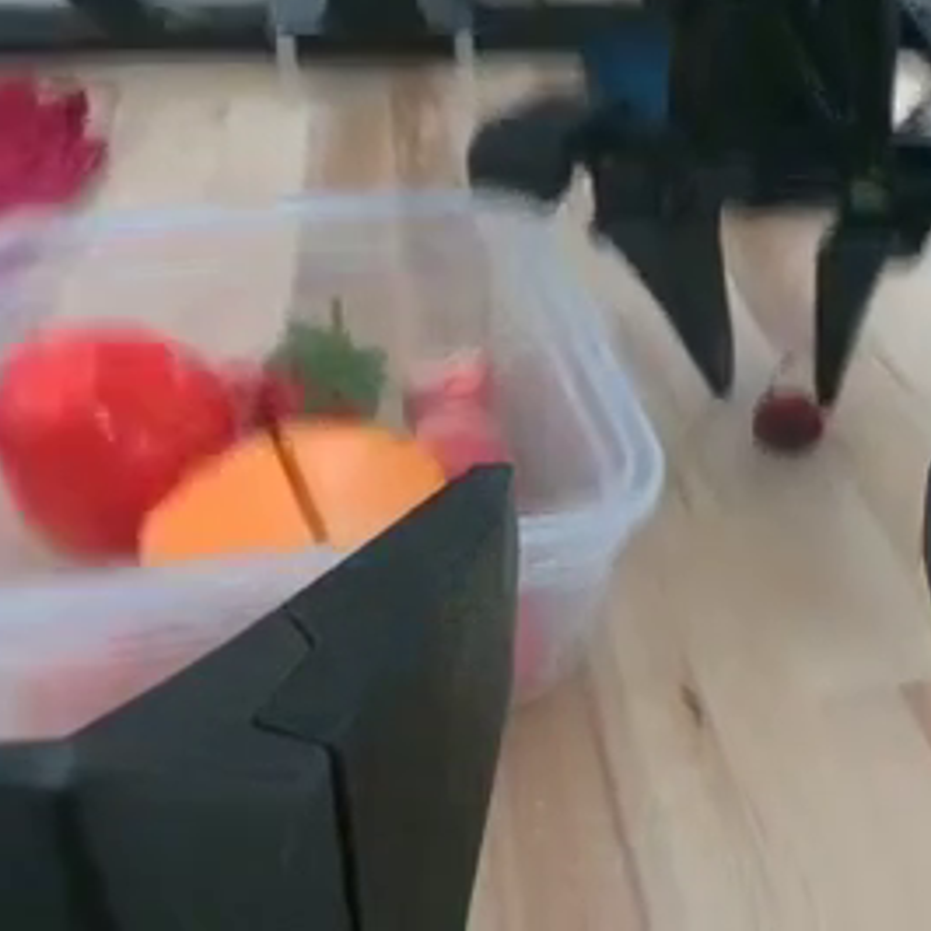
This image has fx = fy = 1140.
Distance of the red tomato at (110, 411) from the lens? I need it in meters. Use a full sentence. From where the picture was taken, the red tomato at (110, 411) is about 0.284 meters away.
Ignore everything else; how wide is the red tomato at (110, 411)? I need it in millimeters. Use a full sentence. The red tomato at (110, 411) has a width of 55 millimeters.
